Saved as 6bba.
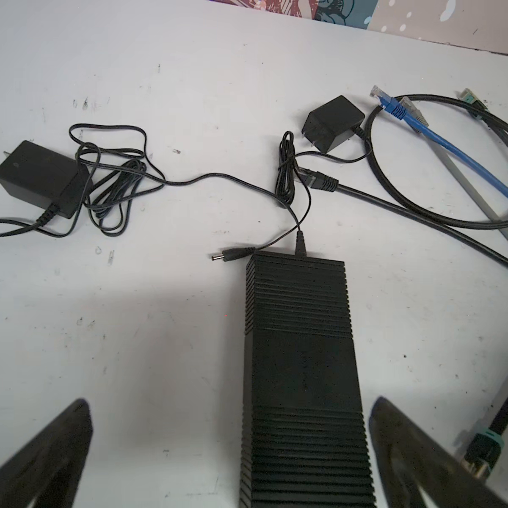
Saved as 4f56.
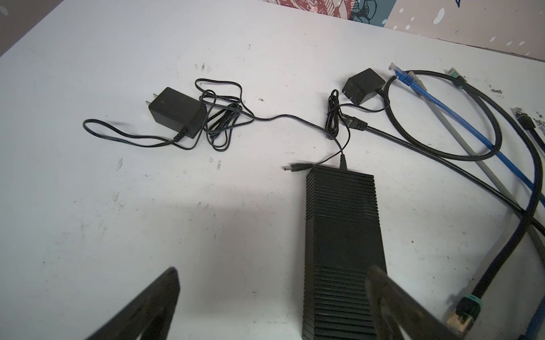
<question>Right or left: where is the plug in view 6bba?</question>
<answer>Left.</answer>
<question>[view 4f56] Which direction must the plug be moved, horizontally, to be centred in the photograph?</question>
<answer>Right.</answer>
